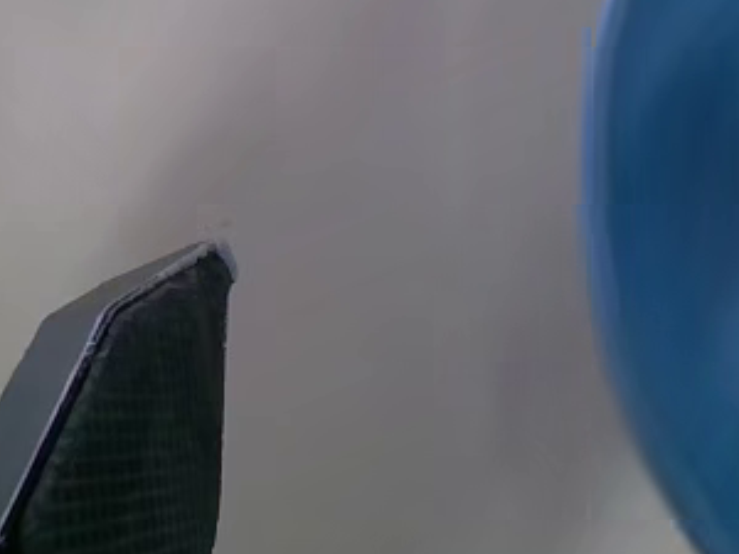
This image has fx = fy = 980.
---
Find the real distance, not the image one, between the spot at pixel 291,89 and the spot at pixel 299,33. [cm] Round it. Approximately 1 centimeter
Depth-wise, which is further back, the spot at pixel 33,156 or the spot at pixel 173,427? The spot at pixel 33,156
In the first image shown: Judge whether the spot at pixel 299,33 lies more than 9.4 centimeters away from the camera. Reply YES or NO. YES
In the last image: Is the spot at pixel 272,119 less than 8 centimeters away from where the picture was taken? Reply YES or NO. NO
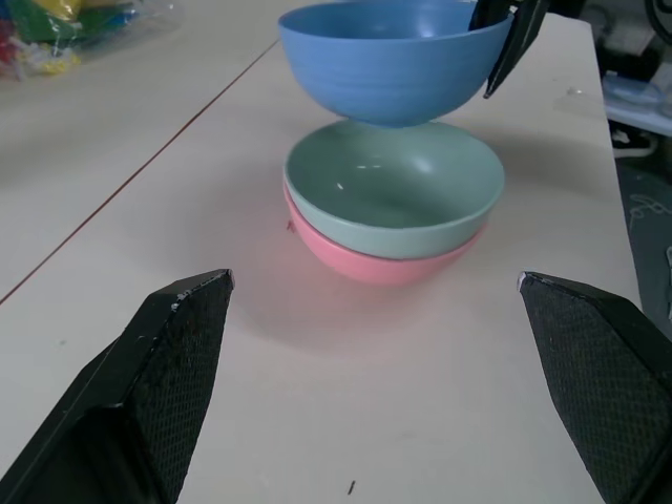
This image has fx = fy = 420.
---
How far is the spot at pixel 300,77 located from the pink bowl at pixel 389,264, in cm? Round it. Approximately 11 centimeters
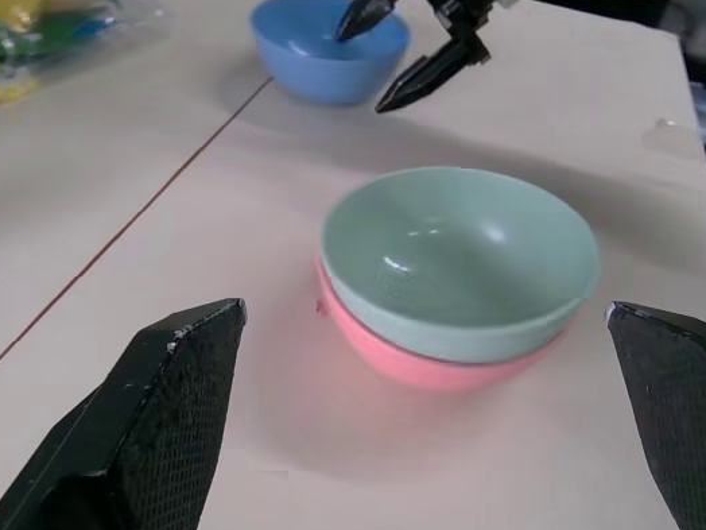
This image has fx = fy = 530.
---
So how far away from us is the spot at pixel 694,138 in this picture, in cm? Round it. Approximately 45 centimeters
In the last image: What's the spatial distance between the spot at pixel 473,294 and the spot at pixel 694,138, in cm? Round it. Approximately 31 centimeters
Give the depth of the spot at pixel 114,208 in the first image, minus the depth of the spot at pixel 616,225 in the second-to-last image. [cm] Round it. -18 centimeters
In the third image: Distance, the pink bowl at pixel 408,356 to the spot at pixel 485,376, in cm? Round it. Approximately 3 centimeters
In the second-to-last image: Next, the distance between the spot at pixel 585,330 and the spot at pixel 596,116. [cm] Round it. Approximately 45 centimeters
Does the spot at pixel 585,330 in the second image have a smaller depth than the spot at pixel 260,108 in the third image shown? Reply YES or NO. YES
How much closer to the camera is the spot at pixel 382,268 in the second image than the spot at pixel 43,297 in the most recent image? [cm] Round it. 7 centimeters
